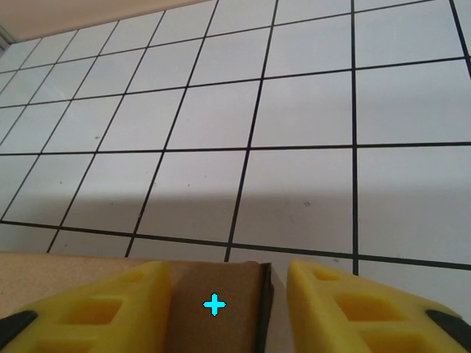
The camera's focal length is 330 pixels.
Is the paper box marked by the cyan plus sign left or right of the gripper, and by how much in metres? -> Left 0.004 m
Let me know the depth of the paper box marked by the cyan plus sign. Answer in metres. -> 0.091 m
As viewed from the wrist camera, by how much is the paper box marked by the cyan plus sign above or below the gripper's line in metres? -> Down 0.005 m
